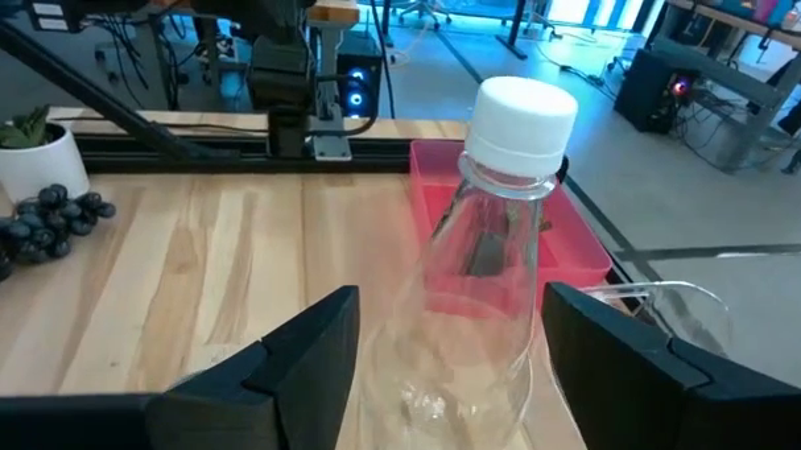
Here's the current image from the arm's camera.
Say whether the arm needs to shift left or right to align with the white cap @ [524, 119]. right
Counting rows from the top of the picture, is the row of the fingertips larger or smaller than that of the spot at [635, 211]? larger
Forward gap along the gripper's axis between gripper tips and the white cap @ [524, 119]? 0.022 m
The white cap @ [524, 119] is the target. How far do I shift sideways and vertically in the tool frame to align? right by 0.017 m, up by 0.044 m
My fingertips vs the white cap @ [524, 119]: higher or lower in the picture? lower
